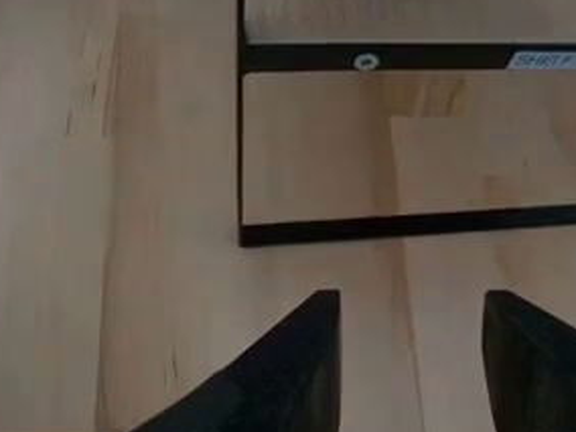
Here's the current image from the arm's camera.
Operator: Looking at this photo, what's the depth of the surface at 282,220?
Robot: 32.2 cm
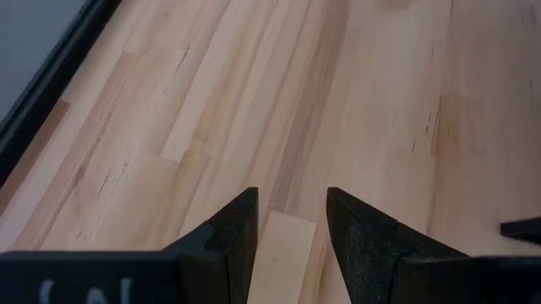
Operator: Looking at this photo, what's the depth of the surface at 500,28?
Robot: 30.9 cm
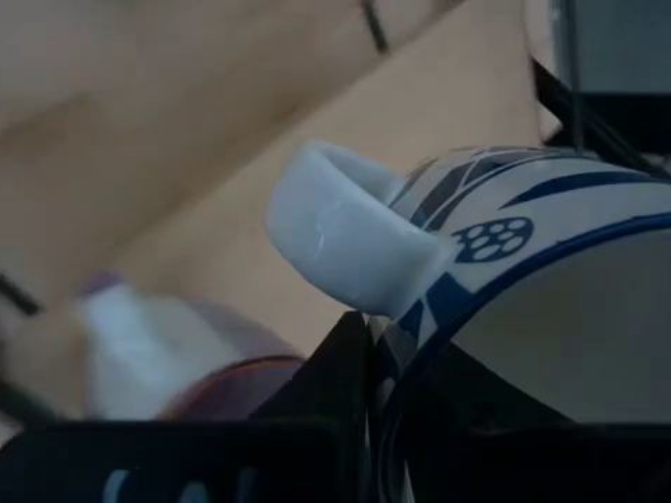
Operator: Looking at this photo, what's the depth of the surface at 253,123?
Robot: 39.8 cm
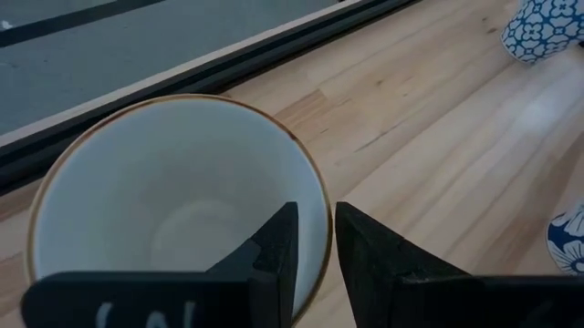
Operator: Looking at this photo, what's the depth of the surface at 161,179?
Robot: 12.4 cm
